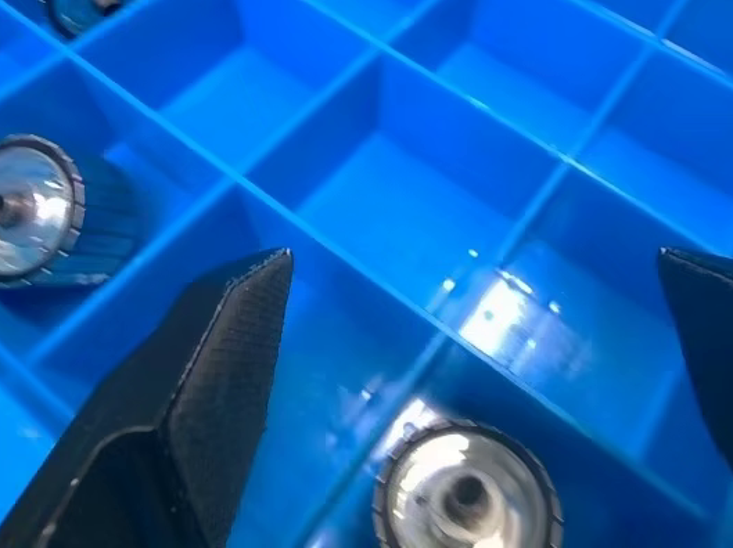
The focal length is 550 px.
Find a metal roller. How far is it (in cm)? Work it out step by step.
Position in the image: (51, 215)
Endpoints: (54, 144), (54, 285)
Apparent size = 285 - 144 = 141 px
True size ~ 3.3 cm
Distance = focal length * true size / apparent size = 550 * 3.3 / 141 = 12.9 cm
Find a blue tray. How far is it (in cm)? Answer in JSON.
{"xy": [570, 32], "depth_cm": 16.3}
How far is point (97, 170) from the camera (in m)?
0.130
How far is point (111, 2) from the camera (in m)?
0.161
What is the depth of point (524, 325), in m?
0.138
